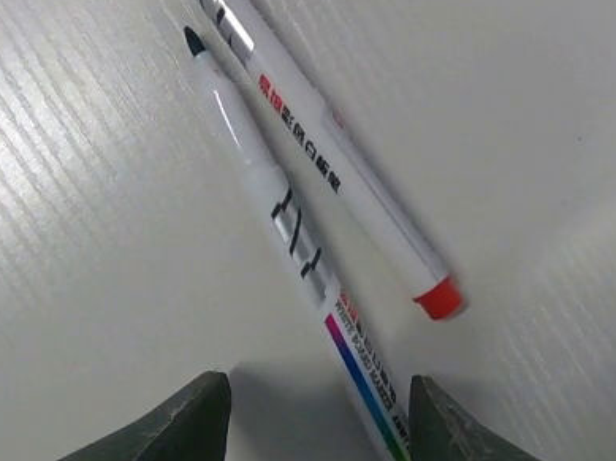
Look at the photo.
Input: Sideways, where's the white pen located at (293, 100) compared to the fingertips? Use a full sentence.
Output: To line the gripper up with the white pen located at (293, 100), it needs to move 1.3 cm left.
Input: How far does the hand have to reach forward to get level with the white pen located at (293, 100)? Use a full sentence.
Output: The remaining forward travel before the fingers are even with the white pen located at (293, 100) is 4.2 cm.
